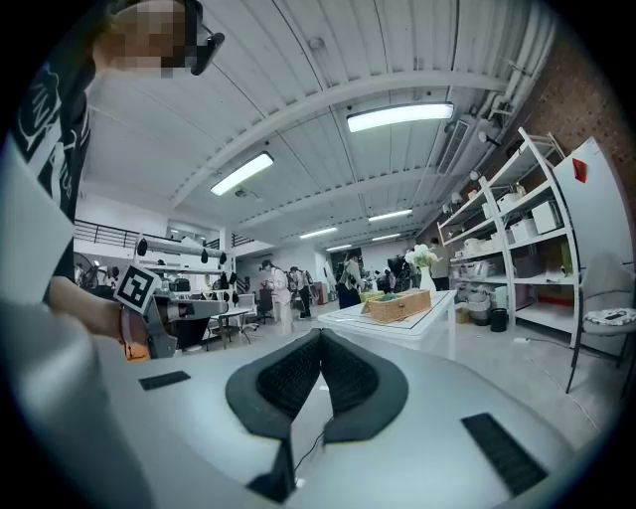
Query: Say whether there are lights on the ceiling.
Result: Yes, there are several lights on the ceiling.
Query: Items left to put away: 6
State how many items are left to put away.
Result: 6 items
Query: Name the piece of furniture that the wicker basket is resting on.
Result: A white table.
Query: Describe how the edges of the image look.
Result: The corners are black and the view is curved, as if through a fisheye lens.
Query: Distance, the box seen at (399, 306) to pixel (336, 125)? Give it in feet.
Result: 7.3 ft.
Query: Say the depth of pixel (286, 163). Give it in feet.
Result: 7.3 ft.
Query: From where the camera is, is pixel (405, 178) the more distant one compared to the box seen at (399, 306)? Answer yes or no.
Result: Yes.
